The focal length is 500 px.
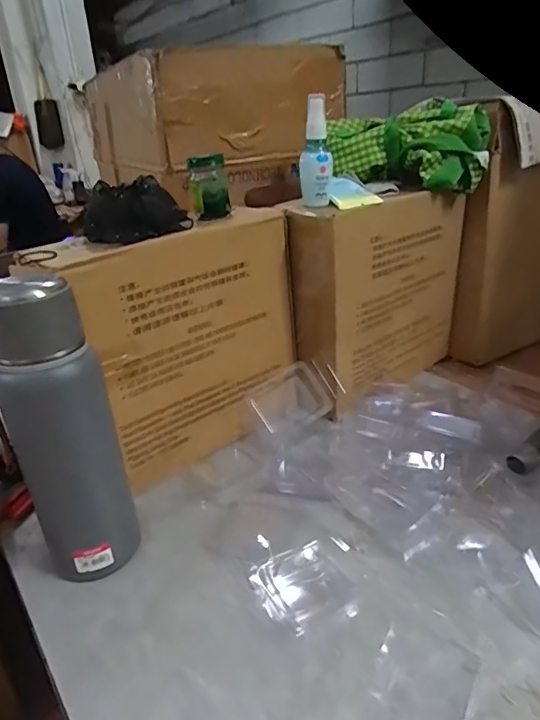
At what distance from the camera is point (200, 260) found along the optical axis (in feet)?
1.80

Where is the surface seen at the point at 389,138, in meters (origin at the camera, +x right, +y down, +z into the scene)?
(0.159, -0.296, 0.669)

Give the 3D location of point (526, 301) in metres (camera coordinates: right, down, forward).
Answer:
(0.426, -0.097, 0.833)

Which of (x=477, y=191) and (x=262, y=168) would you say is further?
(x=262, y=168)

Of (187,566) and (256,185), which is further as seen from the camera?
(256,185)

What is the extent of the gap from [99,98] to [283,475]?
0.90 meters

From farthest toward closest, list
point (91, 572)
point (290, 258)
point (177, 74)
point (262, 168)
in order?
point (262, 168) → point (177, 74) → point (290, 258) → point (91, 572)

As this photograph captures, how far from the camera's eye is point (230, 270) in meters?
0.57

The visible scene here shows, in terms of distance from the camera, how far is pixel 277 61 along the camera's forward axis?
2.453ft

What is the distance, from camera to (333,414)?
64.8cm

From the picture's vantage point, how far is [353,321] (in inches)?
25.23

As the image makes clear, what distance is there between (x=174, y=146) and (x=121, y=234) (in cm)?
31.6

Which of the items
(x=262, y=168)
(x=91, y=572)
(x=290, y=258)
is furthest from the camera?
(x=262, y=168)

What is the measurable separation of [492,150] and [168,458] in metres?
0.59

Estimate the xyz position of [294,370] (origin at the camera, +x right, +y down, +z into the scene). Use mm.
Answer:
(33, 13, 663)

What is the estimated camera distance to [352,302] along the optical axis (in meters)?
0.63

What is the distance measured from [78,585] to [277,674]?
0.20 m

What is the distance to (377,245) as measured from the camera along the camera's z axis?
624 mm

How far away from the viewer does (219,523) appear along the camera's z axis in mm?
519

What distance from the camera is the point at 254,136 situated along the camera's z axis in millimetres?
783

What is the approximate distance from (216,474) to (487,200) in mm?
532

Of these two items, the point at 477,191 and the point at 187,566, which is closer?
the point at 187,566
